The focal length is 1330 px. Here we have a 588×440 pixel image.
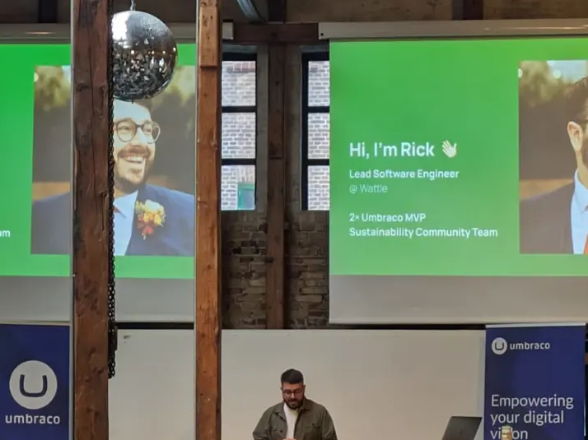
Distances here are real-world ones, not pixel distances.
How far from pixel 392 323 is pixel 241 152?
205 cm

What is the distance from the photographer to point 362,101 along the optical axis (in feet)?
36.7

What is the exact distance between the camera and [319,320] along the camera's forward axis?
11.5 metres

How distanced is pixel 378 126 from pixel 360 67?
1.78 ft

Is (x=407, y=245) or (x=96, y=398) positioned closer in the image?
(x=96, y=398)

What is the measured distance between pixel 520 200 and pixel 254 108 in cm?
247

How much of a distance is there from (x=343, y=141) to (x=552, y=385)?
2.62m

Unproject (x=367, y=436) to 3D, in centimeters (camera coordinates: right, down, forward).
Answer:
(61, 178, 1089)

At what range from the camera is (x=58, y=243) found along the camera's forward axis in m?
11.2

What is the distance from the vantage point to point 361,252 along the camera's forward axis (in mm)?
10983

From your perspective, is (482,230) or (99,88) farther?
(482,230)

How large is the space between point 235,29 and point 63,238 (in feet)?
7.70

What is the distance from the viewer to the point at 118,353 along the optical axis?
36.2 feet

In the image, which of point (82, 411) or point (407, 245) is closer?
point (82, 411)

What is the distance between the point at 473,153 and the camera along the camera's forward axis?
1109 centimetres

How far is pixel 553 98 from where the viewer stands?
11.2 metres

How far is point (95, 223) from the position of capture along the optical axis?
4.68m

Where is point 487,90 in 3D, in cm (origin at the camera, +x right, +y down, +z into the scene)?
(161, -108, 1117)

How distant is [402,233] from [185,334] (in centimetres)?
198

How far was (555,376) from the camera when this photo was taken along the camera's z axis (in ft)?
34.2

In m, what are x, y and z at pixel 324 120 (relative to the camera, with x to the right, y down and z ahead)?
(0.26, -0.87, 11.73)
